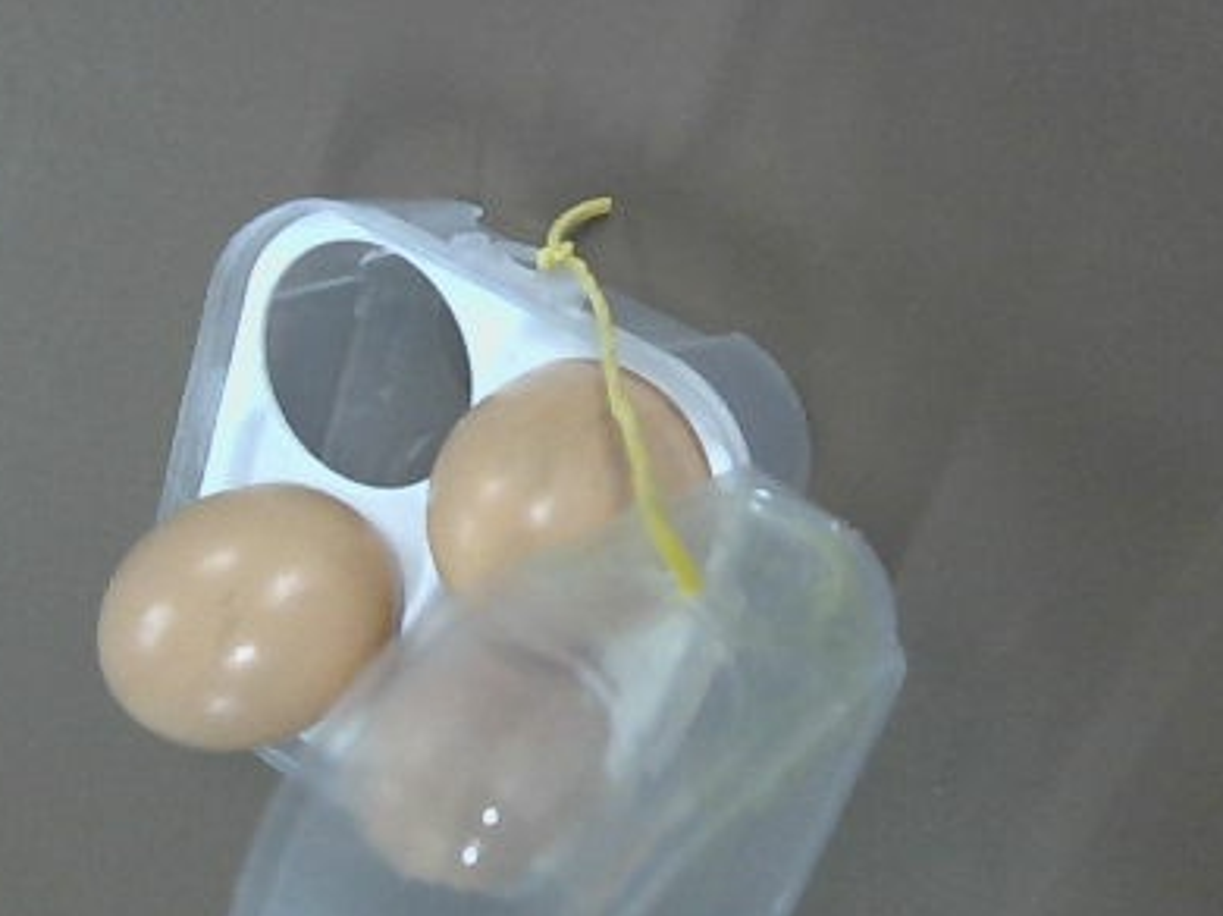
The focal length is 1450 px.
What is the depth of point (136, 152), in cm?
29.3
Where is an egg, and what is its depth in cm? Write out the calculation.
Location: (255, 603)
Edge pixels: (144, 727), (341, 503)
Size in pixels = √((341 - 144)² + (727 - 503)²) = 298 px
Actual size ≈ 4.9 cm
Depth = focal length · actual size / size in pixels = 1450 · 4.9 / 298 = 23.8 cm
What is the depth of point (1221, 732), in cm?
22.8
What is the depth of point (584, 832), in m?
0.166
